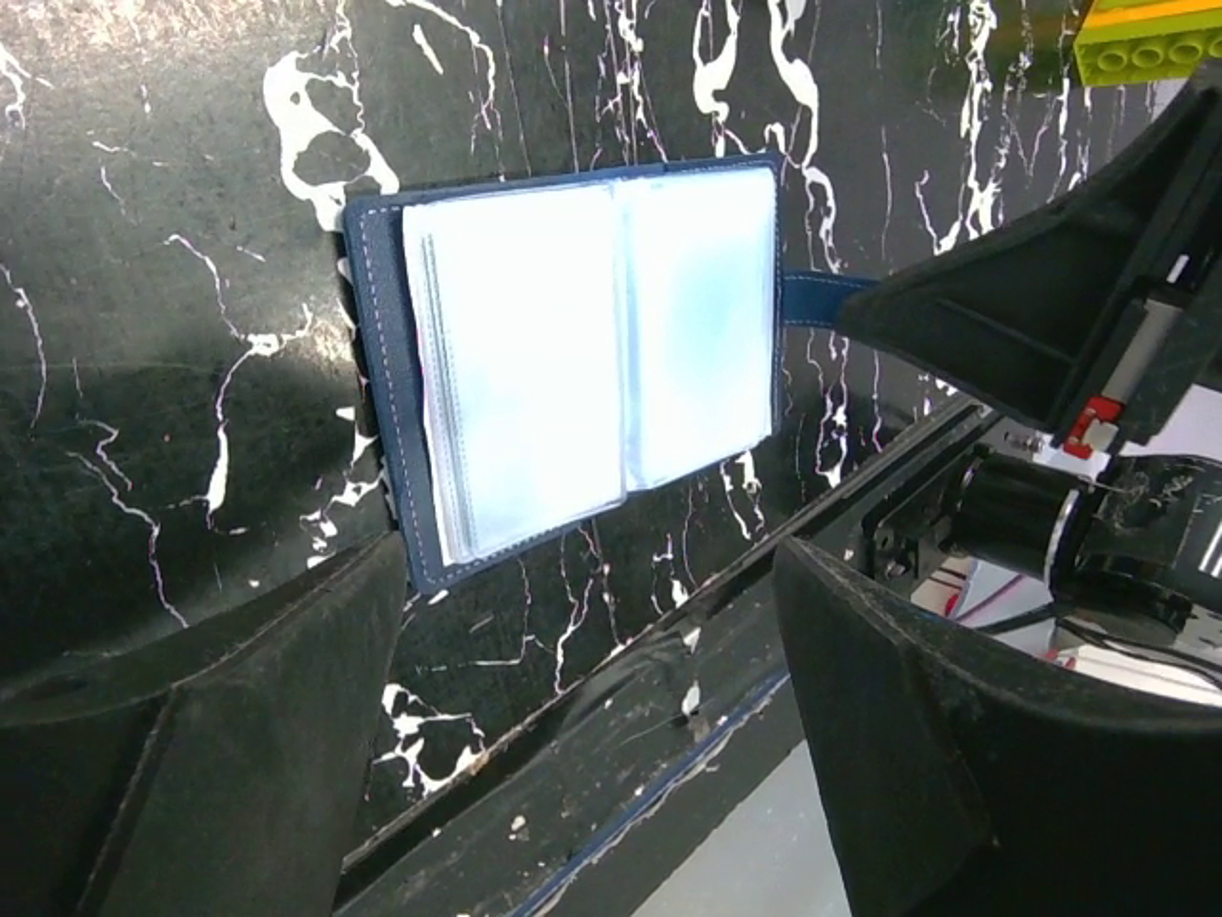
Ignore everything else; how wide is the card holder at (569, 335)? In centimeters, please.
Somewhere near 10 centimeters.
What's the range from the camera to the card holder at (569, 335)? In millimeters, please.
Maybe 209 millimeters.
